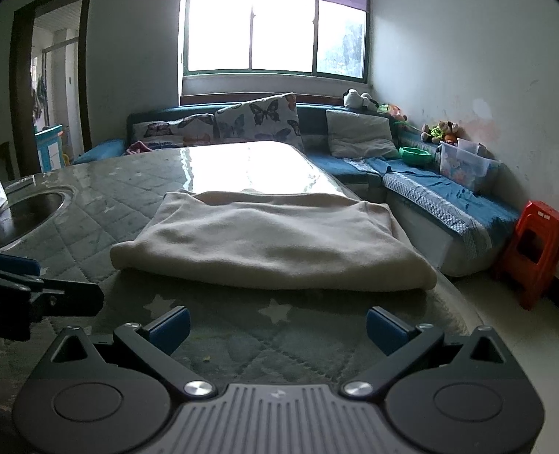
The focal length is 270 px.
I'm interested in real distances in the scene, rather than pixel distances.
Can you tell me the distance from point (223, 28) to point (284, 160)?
2.64 meters

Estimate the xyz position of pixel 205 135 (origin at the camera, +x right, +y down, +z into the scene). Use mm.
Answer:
(-533, -662, 1846)

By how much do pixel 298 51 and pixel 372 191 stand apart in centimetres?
194.8

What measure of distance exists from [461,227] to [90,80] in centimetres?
268.8

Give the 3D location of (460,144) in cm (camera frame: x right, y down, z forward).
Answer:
(124.9, -59.2, 152.6)

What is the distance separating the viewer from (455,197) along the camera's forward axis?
1345mm

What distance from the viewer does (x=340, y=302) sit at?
201 millimetres

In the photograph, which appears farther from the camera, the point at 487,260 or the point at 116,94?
the point at 116,94

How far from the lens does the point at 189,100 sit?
2.14 meters

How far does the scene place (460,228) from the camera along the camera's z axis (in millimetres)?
1106

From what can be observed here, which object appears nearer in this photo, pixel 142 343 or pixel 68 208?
pixel 142 343

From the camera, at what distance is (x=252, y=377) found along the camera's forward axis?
0.15 m

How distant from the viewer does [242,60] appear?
2.48 metres

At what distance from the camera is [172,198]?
29.5 cm

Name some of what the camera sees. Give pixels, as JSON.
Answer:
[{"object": "clear box", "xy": [465, 165]}]

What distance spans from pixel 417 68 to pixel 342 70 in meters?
0.99

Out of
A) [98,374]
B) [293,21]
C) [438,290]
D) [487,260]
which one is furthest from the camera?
[293,21]

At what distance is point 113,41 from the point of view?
1464 millimetres
